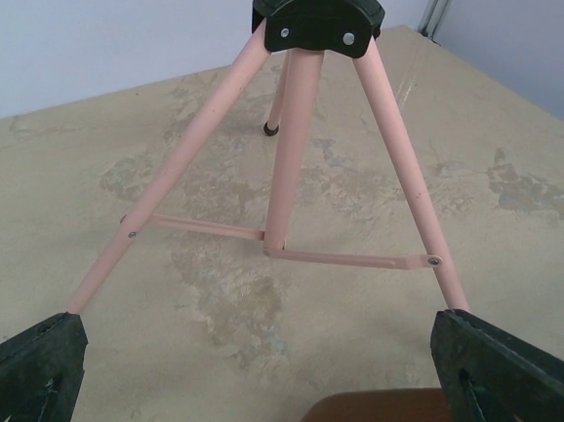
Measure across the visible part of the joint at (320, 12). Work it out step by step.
True span ≈ 6.1 cm
Endpoints: (252, 7), (383, 17)
Span in pixels = √((383 - 252)² + (17 - 7)²) = 131 px
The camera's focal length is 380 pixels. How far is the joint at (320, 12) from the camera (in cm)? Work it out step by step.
Depth = focal length × true span / span in pixels = 380 × 6.1 / 131 = 17.7 cm
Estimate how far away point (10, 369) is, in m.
0.068
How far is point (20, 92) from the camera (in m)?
0.495
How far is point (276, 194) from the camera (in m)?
0.289
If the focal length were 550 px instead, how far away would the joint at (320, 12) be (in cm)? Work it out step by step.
Depth = focal length × true span / span in pixels = 550 × 6.1 / 131 = 25.6 cm
